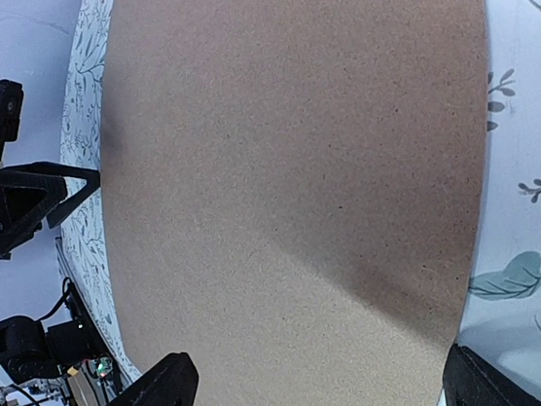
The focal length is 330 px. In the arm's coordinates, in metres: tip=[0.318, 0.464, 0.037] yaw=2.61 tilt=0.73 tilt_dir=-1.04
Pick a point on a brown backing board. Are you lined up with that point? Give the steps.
Brown backing board: at (295, 116)
Spot straight below the gripper: (361, 338)
Offset right in the picture ~ -0.027 m
Offset up in the picture ~ 0.082 m
Picture right, in the arm's axes = (cos(yaw), sin(yaw)) = (cos(2.61), sin(2.61)) = (-0.862, 0.507)
Picture up, in the arm's axes = (-sin(yaw), cos(yaw)) = (-0.507, -0.862)
Move = offset right * picture right + offset up * picture up = -0.027 * (-0.862, 0.507) + 0.082 * (-0.507, -0.862) = (-0.018, -0.084) m
New position = tip + move = (0.318, 0.464) + (-0.018, -0.084) = (0.300, 0.380) m
Length of the move = sqrt((-0.018)**2 + (-0.084)**2) = 0.086 m
Lined up (within 0.02 m)? 0.086 >= 0.02, so no
